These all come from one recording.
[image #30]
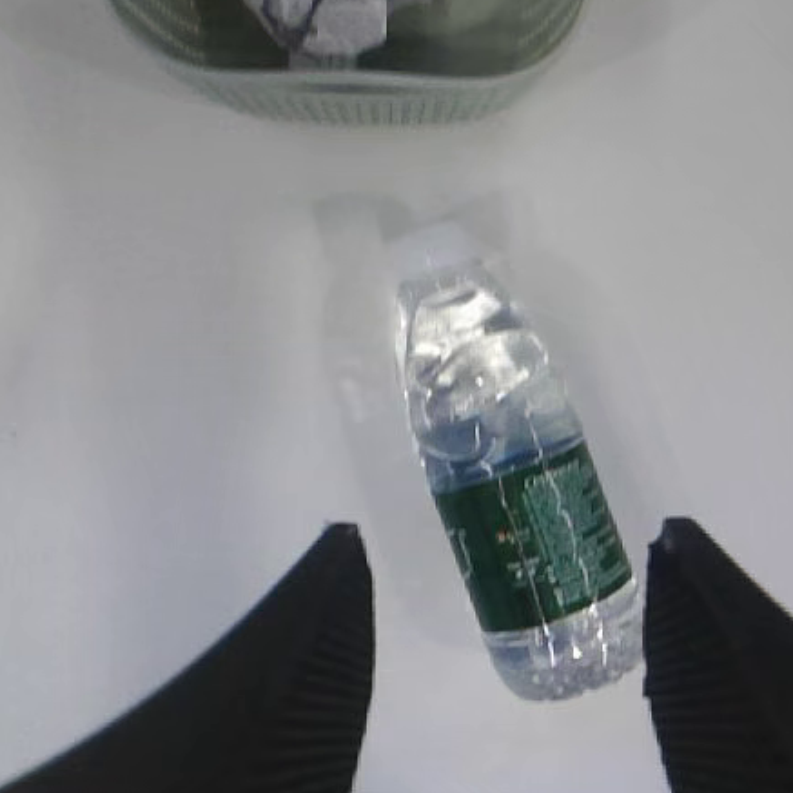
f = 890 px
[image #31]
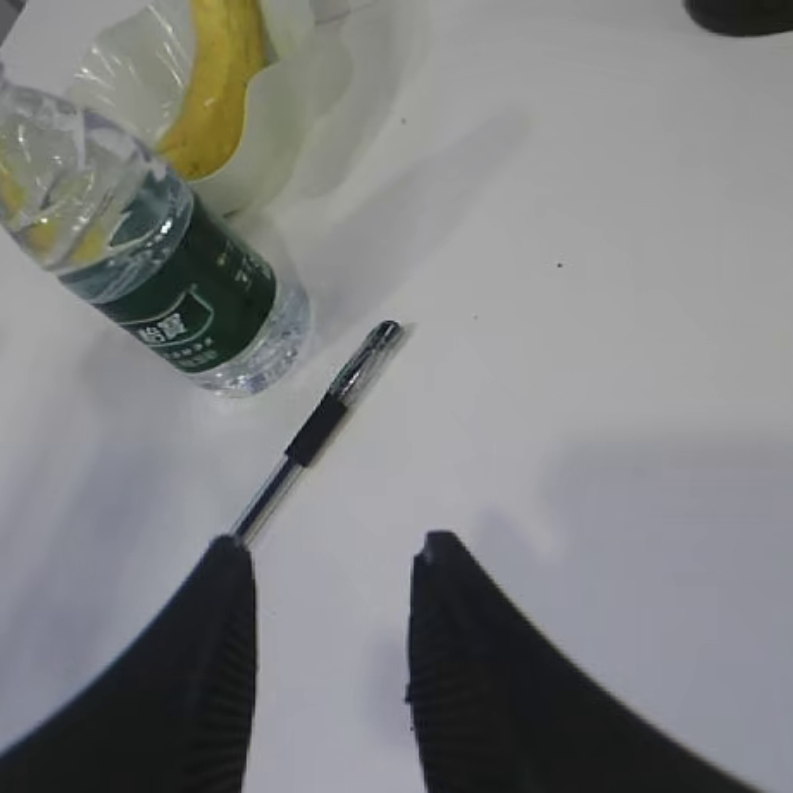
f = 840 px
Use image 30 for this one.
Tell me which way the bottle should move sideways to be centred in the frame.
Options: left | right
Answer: left
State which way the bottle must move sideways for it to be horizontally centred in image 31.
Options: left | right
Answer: right
